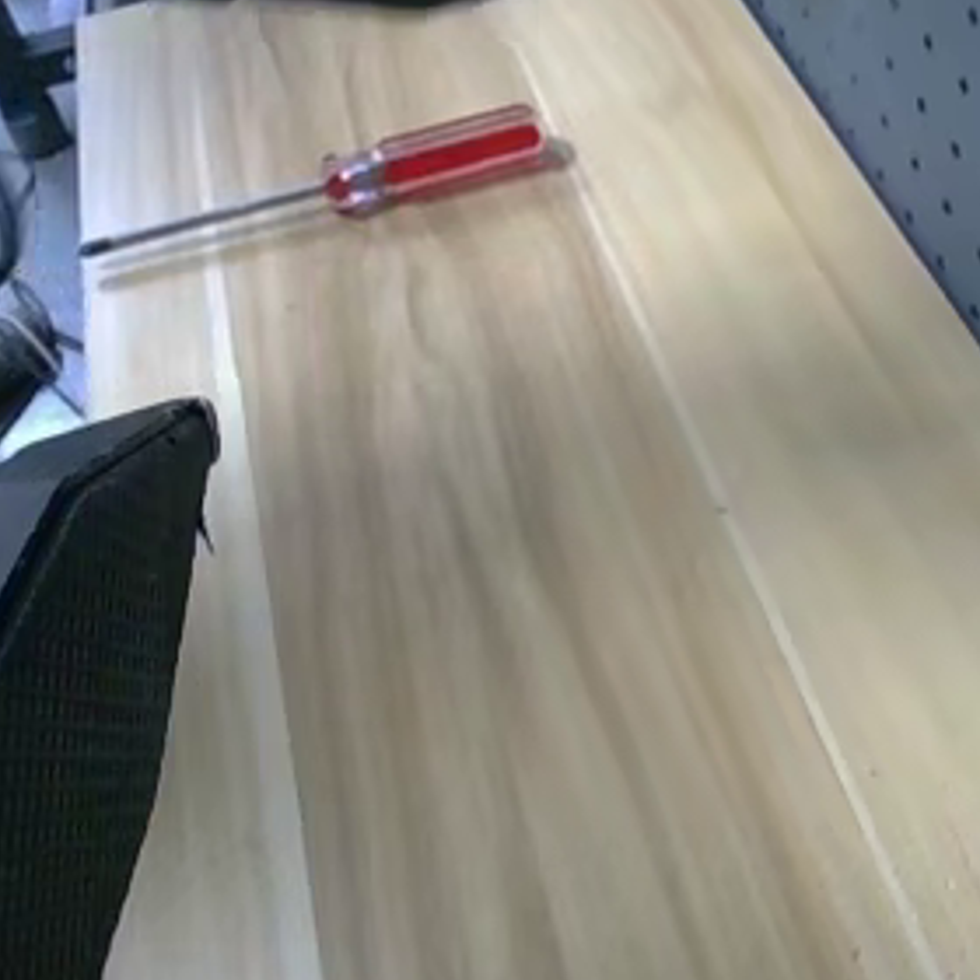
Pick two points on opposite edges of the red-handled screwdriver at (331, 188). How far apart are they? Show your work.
Physical span ~ 18.0 cm
Endpoints: (86, 254), (545, 131)
Span in pixels = sqrt((545 - 86)**2 + (254 - 131)**2) = 475 px
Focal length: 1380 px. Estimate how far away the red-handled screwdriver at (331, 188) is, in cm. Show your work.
Depth = focal length * physical span / span in pixels = 1380 * 18.0 / 475 = 52.3 cm
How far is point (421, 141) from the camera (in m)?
0.521
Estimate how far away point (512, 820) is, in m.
0.347
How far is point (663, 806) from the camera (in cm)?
34.3
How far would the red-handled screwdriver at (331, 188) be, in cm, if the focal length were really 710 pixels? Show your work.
Depth = focal length * physical span / span in pixels = 710 * 18.0 / 475 = 26.9 cm
